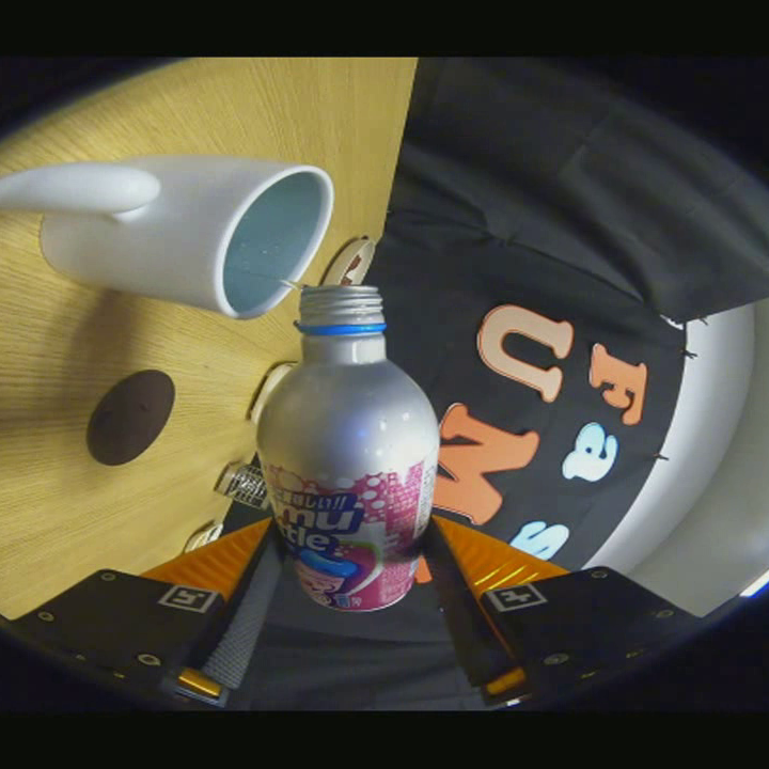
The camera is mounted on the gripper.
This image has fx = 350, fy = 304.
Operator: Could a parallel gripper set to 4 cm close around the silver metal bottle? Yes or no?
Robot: no
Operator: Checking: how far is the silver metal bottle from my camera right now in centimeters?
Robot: 10.4
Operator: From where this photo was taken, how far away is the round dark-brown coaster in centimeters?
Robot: 26.6
